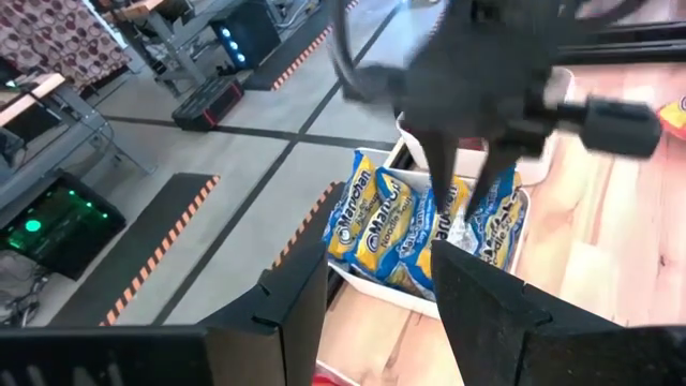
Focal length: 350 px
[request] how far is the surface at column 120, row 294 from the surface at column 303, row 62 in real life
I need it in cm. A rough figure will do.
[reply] ~235 cm
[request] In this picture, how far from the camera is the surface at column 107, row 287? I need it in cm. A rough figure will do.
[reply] ~211 cm
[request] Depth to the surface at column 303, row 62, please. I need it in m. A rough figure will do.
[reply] ~3.19 m
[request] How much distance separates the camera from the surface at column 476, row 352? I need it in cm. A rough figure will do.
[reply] ~8 cm
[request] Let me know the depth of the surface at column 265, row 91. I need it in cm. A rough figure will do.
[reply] ~309 cm
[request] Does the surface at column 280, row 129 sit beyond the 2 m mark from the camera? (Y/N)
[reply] Y
